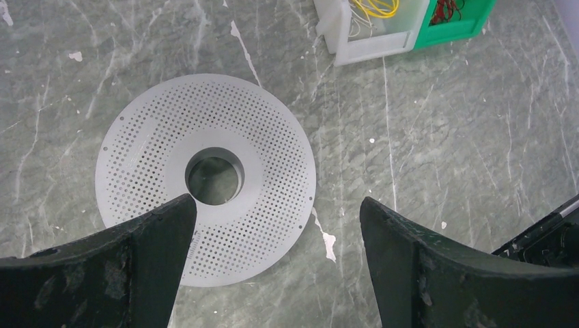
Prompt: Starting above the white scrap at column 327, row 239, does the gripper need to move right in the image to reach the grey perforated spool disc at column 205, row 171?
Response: No

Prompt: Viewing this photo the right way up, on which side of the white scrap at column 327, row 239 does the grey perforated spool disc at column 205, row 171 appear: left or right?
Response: Left

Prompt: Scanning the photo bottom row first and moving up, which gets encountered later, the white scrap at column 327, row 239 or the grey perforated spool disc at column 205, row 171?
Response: The grey perforated spool disc

